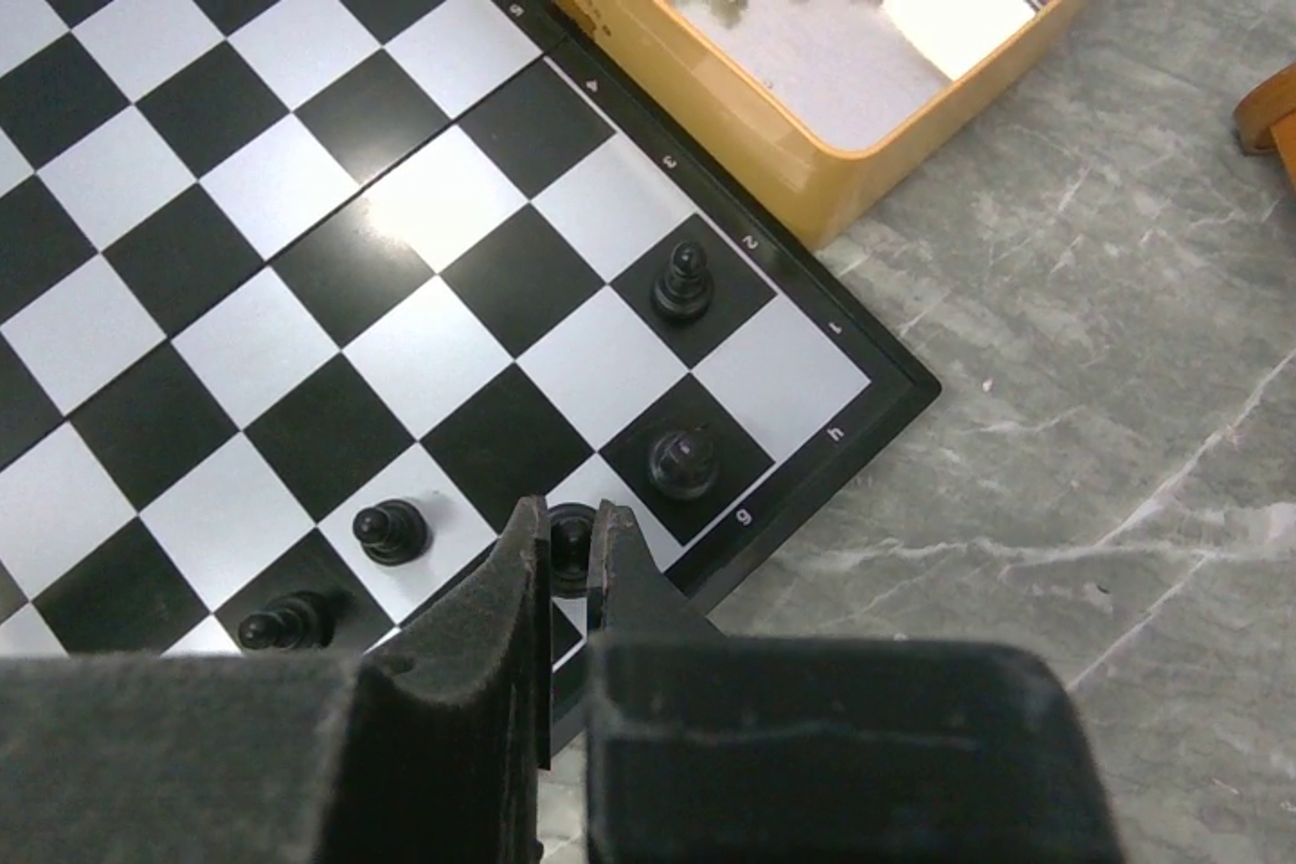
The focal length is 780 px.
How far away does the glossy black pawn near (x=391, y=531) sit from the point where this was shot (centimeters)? 17.7 centimeters
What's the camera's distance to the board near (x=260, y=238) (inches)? 8.1 inches
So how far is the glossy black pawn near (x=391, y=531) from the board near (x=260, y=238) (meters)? 0.090 meters
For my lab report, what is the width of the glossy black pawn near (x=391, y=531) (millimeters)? 15 millimeters
